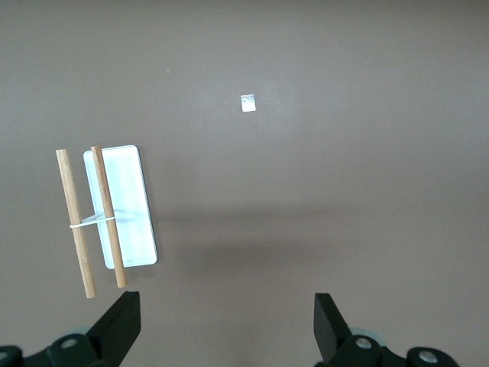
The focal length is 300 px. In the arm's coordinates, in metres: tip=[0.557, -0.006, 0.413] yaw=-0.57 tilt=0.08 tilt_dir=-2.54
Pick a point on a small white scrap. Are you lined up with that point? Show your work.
Small white scrap: at (248, 106)
Going straight down, the gripper lands at: (248, 184)
Offset right in the picture ≈ 0.004 m
Offset up in the picture ≈ 0.148 m
Picture right, in the arm's axes = (cos(yaw), sin(yaw)) = (cos(-0.57), sin(-0.57)) = (0.842, -0.540)
Picture up, in the arm's axes = (-sin(yaw), cos(yaw)) = (0.540, 0.842)
Move = offset right × picture right + offset up × picture up = 0.004 × (0.842, -0.540) + 0.148 × (0.540, 0.842) = (0.083, 0.122) m
Target = tip + move = (0.557, -0.006) + (0.083, 0.122) = (0.640, 0.116) m
Distance to move = √(0.083² + 0.122²) = 0.148 m
Lined up (within 0.02 m)? 0.148 ≥ 0.02, so no
